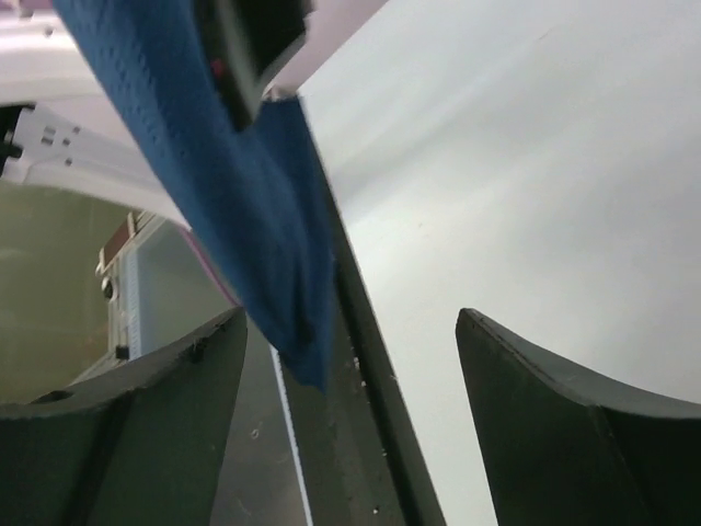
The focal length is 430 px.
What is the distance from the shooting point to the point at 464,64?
0.52m

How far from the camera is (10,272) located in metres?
1.79

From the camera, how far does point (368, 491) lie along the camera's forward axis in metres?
0.45

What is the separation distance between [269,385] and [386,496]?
0.22m

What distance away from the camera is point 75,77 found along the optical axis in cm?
26.7

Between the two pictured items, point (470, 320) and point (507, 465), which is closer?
point (507, 465)

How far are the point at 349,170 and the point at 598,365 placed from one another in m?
0.39

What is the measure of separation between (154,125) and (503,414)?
98 mm

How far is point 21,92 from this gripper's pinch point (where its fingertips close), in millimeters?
287

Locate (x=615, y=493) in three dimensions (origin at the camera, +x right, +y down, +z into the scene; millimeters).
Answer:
(39, 34, 64)

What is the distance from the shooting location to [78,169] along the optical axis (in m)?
0.40

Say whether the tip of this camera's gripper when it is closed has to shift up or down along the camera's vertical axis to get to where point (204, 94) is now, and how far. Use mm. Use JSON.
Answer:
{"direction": "up", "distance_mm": 45}

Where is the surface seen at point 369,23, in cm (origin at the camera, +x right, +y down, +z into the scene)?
(2.2, -36.9, 64.8)

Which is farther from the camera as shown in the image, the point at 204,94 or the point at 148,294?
the point at 148,294

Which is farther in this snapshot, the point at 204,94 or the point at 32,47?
the point at 32,47

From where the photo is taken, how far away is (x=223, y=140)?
0.08 meters

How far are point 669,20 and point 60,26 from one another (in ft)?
1.60

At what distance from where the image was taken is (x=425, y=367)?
45.0 cm

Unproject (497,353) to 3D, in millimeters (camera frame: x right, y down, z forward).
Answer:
(36, 22, 108)

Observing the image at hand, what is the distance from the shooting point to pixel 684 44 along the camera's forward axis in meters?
0.37

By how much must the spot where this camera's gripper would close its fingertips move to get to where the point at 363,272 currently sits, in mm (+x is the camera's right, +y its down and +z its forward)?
(11, -9, 385)

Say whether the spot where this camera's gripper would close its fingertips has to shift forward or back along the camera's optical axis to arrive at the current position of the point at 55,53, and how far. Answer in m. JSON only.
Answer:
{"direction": "forward", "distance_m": 0.102}

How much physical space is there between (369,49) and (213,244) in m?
0.64

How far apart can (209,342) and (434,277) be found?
1.245ft

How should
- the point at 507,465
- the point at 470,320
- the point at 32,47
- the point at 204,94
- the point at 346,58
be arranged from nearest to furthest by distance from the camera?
1. the point at 204,94
2. the point at 507,465
3. the point at 470,320
4. the point at 32,47
5. the point at 346,58

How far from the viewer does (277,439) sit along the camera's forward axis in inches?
21.45

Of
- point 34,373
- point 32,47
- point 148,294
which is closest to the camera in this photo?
point 32,47
